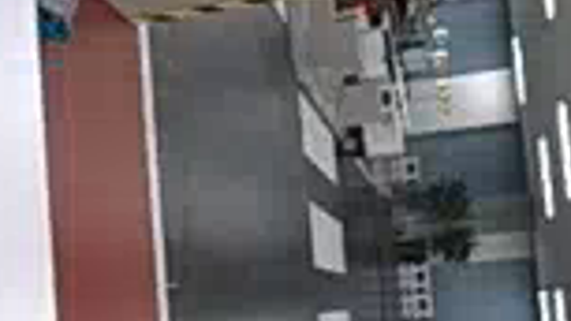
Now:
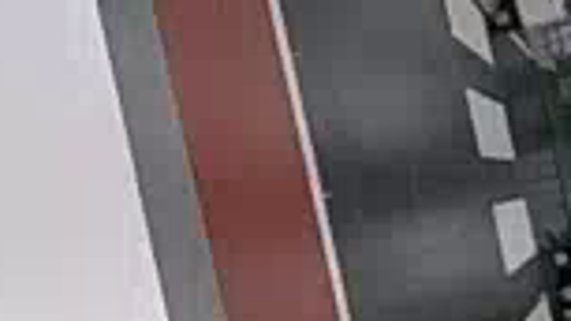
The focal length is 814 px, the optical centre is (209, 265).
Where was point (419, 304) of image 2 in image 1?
out of view
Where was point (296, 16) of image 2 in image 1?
[166, 117]
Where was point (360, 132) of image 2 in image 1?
[210, 231]
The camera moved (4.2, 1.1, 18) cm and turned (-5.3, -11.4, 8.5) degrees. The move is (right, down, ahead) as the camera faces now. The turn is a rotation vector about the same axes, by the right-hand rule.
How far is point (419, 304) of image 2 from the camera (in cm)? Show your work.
Same point in image 1: out of view, so can't triangulate
Estimated depth ≈ 387.2 cm
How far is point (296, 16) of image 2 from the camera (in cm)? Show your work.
Same point in image 1: (166, 117)
Lens distortion: small
With the camera's turn undone = (166, 117) rotated by (5.3, 11.4, -8.5) degrees = (301, 32)
Disparity in y = 32 − 16 = 16 px
Pixels from centre = 32 − 265 = -233 px
Depth = (focal length × move down − pixels from centre × move ahead) ÷ disparity = (814 × 1.1 − (-233) × 18) ÷ 16 = (895.4 − (-4194)) ÷ 16 = 5089.4 ÷ 16 = 318.1 cm
